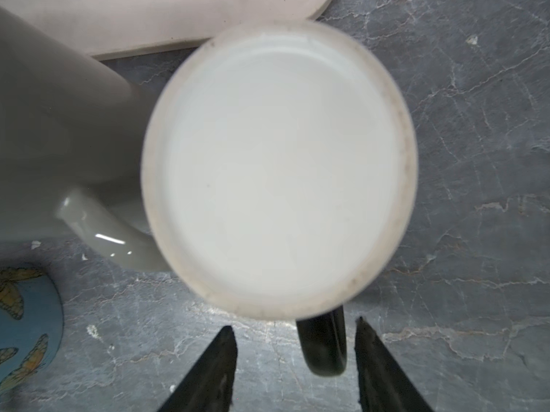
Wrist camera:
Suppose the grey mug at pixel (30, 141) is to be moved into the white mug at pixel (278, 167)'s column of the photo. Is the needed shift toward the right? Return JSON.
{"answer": "yes"}
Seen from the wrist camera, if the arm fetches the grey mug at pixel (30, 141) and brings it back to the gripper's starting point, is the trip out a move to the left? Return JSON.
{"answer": "yes"}
